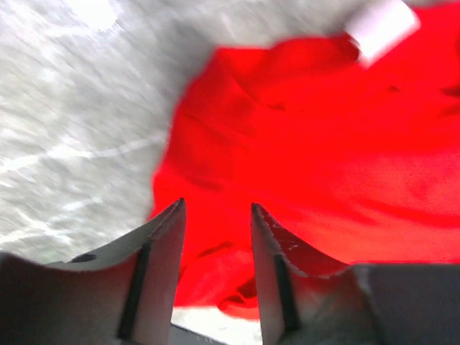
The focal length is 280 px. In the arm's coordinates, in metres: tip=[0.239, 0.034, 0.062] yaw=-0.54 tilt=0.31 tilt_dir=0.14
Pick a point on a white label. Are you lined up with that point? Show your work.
White label: at (385, 23)
Going straight down, the gripper lands at: (201, 150)
Gap right in the image ≈ 0.099 m
Gap up in the image ≈ 0.077 m
Image right, in the arm's axes = (cos(yaw), sin(yaw)) = (cos(-0.54), sin(-0.54)) = (0.858, -0.514)
Image up, in the arm's axes = (-sin(yaw), cos(yaw)) = (0.514, 0.858)
Move = gap right × image right + gap up × image up = 0.099 × (0.858, -0.514) + 0.077 × (0.514, 0.858) = (0.125, 0.015) m
Goal = tip + move = (0.239, 0.034) + (0.125, 0.015) = (0.364, 0.049) m
Length of the move = √(0.125² + 0.015²) = 0.126 m
Lined up (within 0.02 m)? 0.126 ≥ 0.02, so no
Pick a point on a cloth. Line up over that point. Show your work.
Cloth: at (346, 147)
Going straight down, the gripper lands at: (201, 150)
Gap right in the image ≈ 0.106 m
Gap up in the image ≈ -0.008 m
Image right, in the arm's axes = (cos(yaw), sin(yaw)) = (cos(-0.54), sin(-0.54)) = (0.858, -0.514)
Image up, in the arm's axes = (-sin(yaw), cos(yaw)) = (0.514, 0.858)
Move = gap right × image right + gap up × image up = 0.106 × (0.858, -0.514) + (-0.008) × (0.514, 0.858) = (0.087, -0.061) m
Goal = tip + move = (0.239, 0.034) + (0.087, -0.061) = (0.326, -0.027) m
Length of the move = √(0.087² + (-0.061)²) = 0.106 m
Lined up to begin with (within 0.02 m)? 0.106 ≥ 0.02, so no
